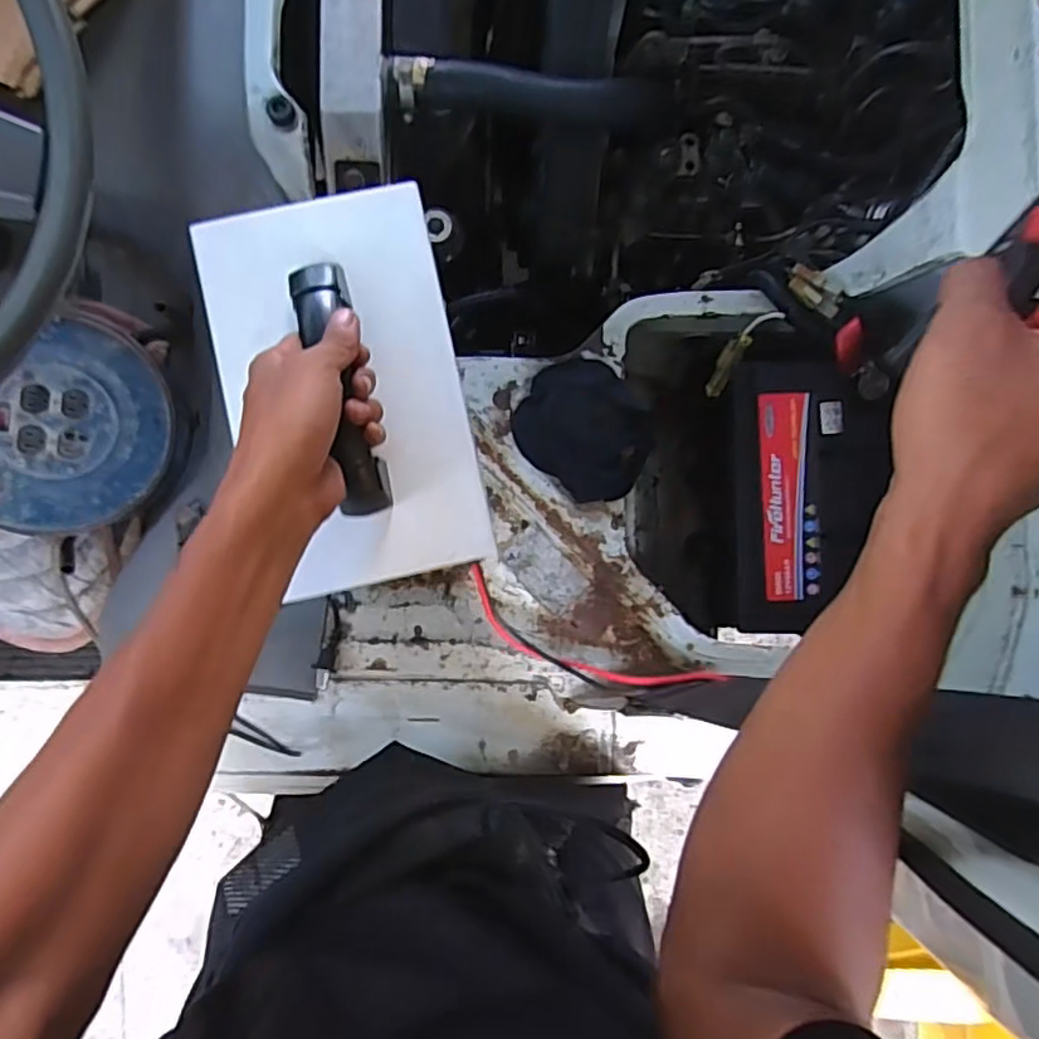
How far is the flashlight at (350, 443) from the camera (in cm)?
48.2
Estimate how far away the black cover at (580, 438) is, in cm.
72.0
